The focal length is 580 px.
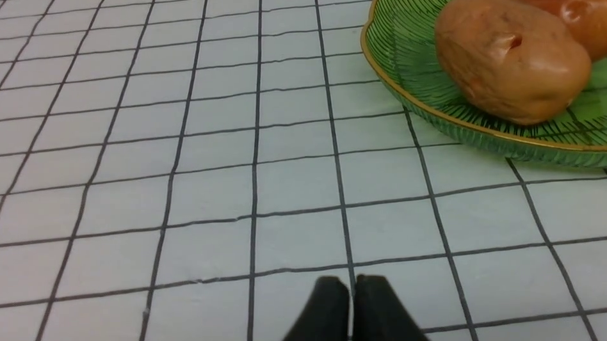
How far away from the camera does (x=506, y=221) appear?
29.0cm

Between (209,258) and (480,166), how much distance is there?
0.157 meters

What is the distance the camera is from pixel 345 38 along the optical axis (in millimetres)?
446

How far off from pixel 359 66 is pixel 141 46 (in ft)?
0.581

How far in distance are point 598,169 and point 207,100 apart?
0.249 metres

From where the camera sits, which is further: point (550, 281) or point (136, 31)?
point (136, 31)

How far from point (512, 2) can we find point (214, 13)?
26.7cm

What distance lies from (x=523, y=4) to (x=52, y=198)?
0.288 m

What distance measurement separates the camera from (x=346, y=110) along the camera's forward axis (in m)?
0.376

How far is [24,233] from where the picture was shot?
32.3cm

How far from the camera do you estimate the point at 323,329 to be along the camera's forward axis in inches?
3.59

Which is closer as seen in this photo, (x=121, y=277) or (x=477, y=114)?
(x=121, y=277)

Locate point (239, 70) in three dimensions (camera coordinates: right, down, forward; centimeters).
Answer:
(-4.6, -7.3, 42.6)

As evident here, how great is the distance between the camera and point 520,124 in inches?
13.21

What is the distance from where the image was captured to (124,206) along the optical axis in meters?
0.330

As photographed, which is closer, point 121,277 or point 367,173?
point 121,277

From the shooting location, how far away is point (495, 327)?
0.807ft

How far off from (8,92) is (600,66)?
41.6 centimetres

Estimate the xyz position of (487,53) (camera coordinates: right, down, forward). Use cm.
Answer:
(9.9, -6.3, 30.8)

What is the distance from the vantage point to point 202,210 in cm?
32.1

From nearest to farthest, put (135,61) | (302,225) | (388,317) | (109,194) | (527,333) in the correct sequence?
1. (388,317)
2. (527,333)
3. (302,225)
4. (109,194)
5. (135,61)

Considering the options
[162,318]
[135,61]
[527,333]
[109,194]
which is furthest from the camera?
[135,61]

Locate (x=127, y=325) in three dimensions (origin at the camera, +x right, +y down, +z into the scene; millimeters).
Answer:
(-80, 71, 270)
